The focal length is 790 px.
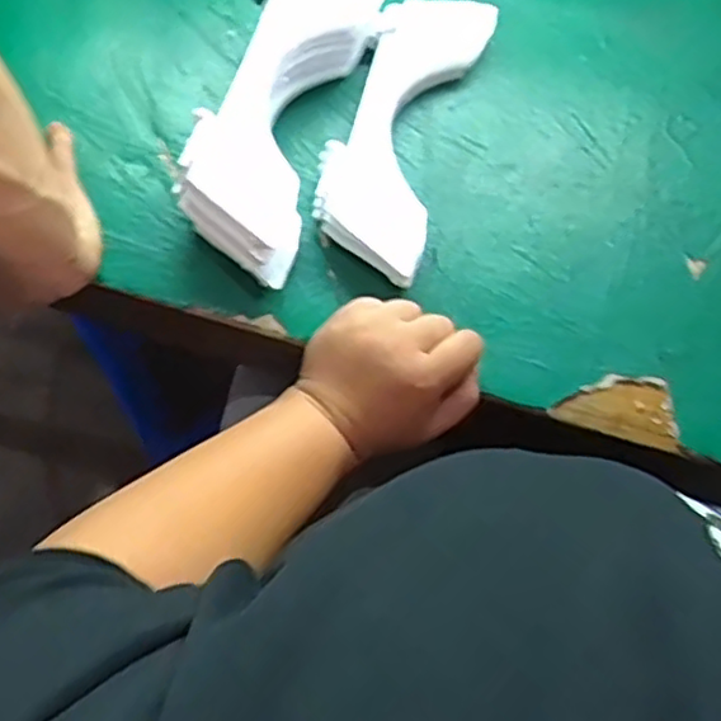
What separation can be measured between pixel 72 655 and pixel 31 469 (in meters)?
1.089

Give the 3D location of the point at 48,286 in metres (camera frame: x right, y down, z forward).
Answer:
(-0.189, -0.045, 0.458)

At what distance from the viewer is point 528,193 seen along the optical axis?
59.3cm

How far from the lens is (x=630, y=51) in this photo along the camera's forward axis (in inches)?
25.93

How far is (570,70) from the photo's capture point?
0.637m

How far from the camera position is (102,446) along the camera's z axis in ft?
3.982

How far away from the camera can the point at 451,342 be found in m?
0.491

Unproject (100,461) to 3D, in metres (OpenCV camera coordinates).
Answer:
(-0.407, 0.158, 1.216)

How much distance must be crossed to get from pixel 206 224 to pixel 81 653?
321 millimetres

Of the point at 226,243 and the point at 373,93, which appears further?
the point at 373,93

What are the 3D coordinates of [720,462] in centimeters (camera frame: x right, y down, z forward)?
(22.5, 6.2, 53.5)

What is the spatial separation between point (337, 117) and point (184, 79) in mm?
125

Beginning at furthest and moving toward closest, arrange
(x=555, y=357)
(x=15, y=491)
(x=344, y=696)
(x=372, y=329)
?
(x=15, y=491)
(x=555, y=357)
(x=372, y=329)
(x=344, y=696)

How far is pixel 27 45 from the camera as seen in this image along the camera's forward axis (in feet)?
1.859

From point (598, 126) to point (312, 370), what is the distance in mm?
309

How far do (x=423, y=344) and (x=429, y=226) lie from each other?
0.117m

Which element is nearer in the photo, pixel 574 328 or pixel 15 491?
pixel 574 328

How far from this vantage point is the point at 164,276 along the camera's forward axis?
524mm

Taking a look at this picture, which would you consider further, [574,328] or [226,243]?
[574,328]

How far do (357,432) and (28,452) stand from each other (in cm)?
89.9

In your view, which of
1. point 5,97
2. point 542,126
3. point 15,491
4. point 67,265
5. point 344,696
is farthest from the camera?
point 15,491

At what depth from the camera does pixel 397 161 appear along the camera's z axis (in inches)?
22.33

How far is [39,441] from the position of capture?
1.218 meters
